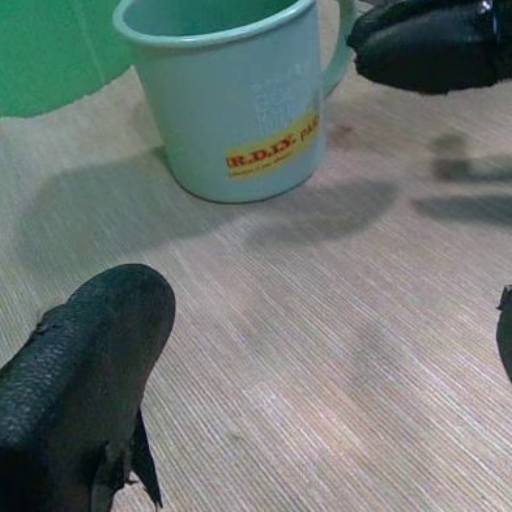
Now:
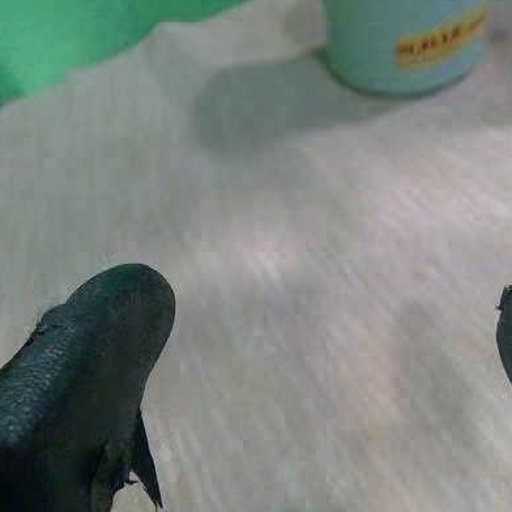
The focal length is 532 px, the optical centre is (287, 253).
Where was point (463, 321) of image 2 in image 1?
[288, 478]
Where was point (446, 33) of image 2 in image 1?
[275, 144]
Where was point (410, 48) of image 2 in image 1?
[241, 160]
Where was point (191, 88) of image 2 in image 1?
[24, 195]
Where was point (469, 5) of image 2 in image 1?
[297, 117]
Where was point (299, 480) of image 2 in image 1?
out of view
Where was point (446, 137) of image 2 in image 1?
[283, 251]
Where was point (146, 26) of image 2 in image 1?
out of view
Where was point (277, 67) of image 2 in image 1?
[118, 170]
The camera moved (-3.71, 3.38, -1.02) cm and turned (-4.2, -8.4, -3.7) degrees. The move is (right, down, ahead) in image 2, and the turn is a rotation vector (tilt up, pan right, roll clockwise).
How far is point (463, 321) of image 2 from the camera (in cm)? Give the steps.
Same point in image 1: (288, 478)
Lens distortion: small
Corrected for the turn = (288, 478) rotated by (4.2, 8.4, 3.7) degrees = (352, 437)
Parallax in y = 437 - 321 = 116 px
Pixels from centre = 437 - 253 = 184 px
Depth = (focal length * move down - pixels from centre * move ahead) / parallax = (532 * 3.38 - 184 * (-1.02)) / 116 = (1798.16 - (-187.68)) / 116 = 1985.84 / 116 = 17.1 cm
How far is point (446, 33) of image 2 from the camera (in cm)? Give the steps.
Same point in image 1: (275, 144)
Lens distortion: small
Corrected for the turn = (275, 144) rotated by (4.2, 8.4, 3.7) degrees = (362, 104)
Parallax in x = 362 - 446 = -84 px
Pixels from centre = 362 - 287 = 75 px
Depth = (focal length * move right - pixels from centre * move ahead) / parallax = (532 * (-3.71) - 75 * (-1.02)) / (-84) = (-1973.72 - (-76.5)) / (-84) = -1897.22 / (-84) = 22.6 cm
